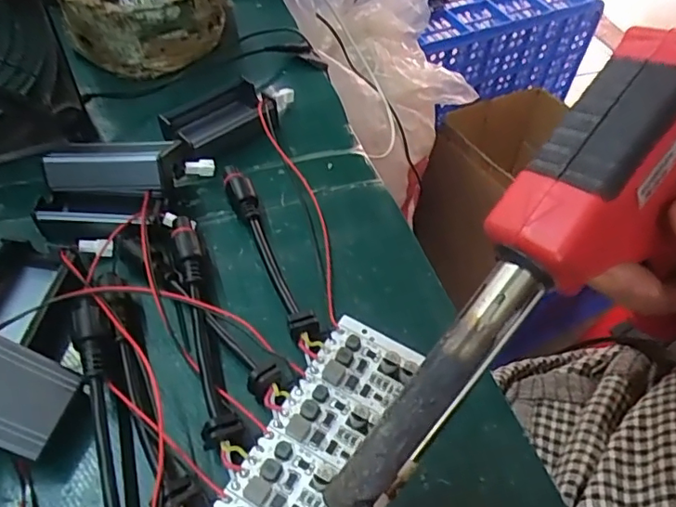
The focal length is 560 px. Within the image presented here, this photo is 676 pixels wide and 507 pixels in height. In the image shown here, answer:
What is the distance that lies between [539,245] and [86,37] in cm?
27.2

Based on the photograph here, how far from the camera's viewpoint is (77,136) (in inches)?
10.79

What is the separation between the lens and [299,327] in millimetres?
208

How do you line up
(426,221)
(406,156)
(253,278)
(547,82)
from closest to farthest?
(253,278), (406,156), (426,221), (547,82)

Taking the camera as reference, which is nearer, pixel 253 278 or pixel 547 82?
pixel 253 278

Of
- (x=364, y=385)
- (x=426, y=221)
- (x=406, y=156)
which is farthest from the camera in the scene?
(x=426, y=221)

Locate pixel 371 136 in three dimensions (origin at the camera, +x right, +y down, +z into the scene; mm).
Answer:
(38, -129, 618)

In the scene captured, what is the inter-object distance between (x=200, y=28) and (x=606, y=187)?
0.247m

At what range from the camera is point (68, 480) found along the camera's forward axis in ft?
0.595

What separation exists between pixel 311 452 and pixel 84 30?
254 mm

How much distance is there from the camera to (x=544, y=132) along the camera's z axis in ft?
3.767

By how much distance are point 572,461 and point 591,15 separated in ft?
3.515

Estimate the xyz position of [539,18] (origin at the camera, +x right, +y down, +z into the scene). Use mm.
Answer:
(379, -442, 1047)

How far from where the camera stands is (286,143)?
0.285 metres

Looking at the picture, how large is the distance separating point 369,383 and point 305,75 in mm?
198

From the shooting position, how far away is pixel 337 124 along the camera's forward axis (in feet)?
0.998

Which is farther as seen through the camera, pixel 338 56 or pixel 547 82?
pixel 547 82

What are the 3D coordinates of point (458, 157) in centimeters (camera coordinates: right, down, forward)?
(22.5, -18.0, 104.3)

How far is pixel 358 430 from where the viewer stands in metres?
0.191

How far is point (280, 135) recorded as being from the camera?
287 millimetres

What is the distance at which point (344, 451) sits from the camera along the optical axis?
0.613ft

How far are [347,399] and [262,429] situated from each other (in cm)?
3.1

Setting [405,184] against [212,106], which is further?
[405,184]
